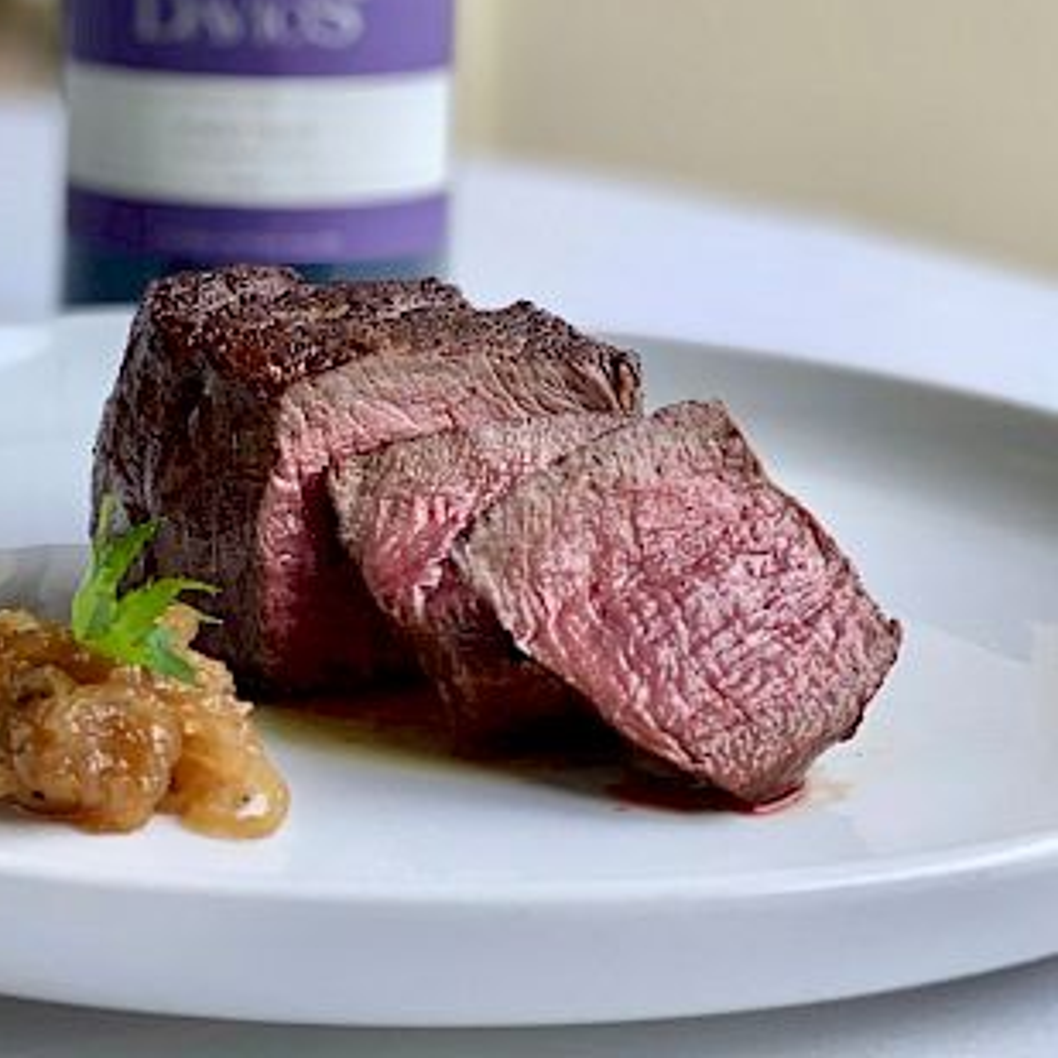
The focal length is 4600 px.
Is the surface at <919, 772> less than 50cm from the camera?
No.
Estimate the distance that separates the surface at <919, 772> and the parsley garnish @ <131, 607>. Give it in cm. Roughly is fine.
11cm.
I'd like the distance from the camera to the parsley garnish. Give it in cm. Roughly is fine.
60cm.
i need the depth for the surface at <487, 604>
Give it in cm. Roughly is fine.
61cm.
